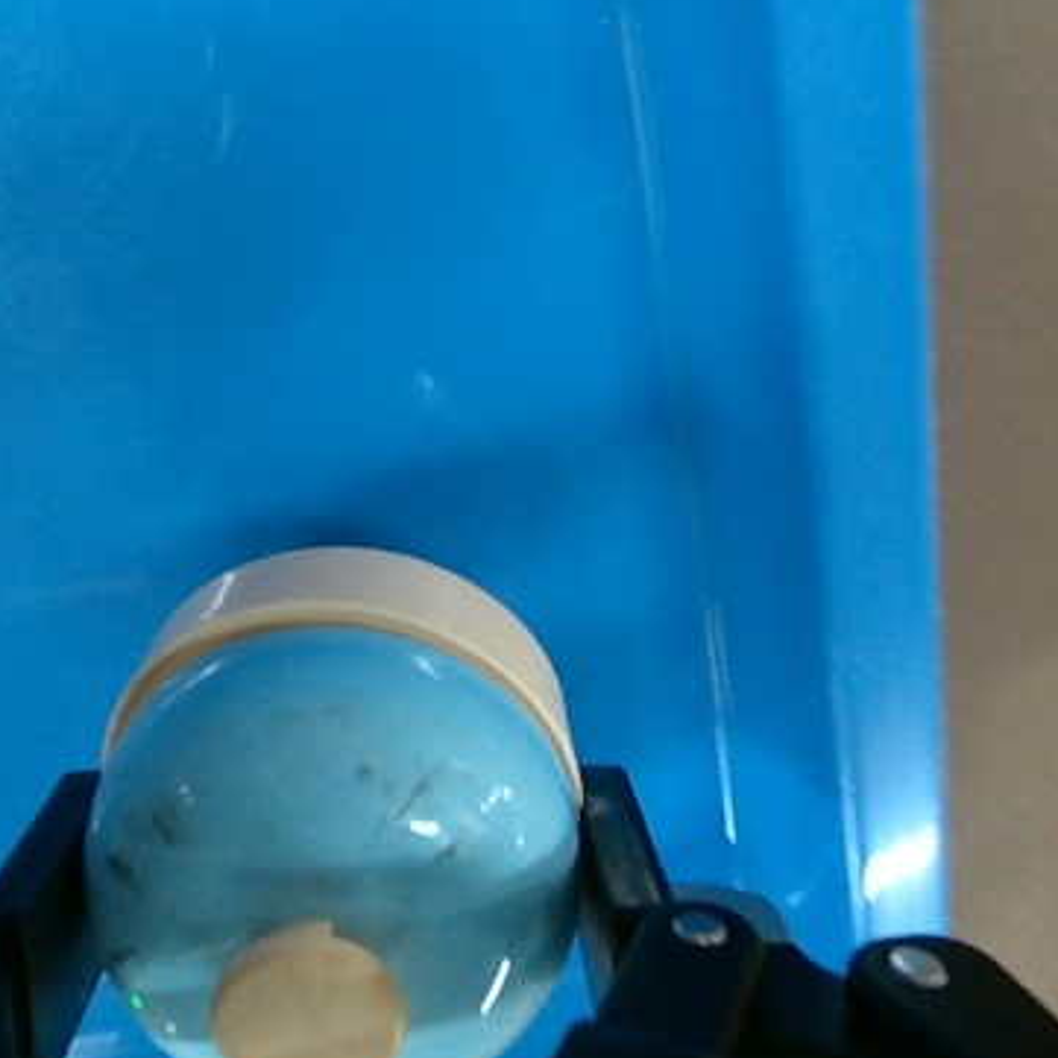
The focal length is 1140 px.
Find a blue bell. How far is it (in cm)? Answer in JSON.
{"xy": [344, 825], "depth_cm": 11.4}
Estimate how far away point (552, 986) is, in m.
0.125
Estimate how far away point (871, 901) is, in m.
0.160
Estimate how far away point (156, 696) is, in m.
0.128
